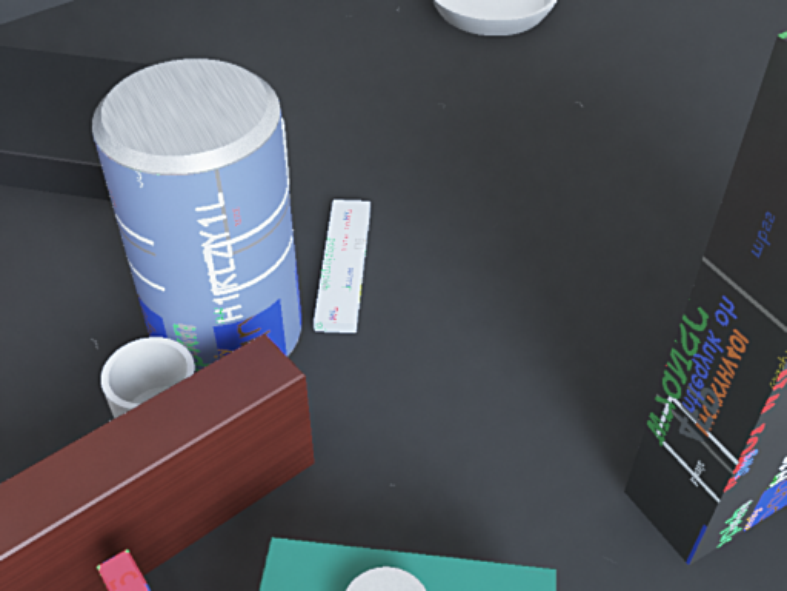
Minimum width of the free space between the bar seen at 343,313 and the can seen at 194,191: 0.6 centimetres
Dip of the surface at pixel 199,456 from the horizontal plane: 90°
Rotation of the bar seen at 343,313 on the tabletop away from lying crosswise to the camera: 86°
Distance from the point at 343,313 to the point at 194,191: 12.0 centimetres
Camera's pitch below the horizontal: 47°
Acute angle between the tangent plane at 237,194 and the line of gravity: 0°
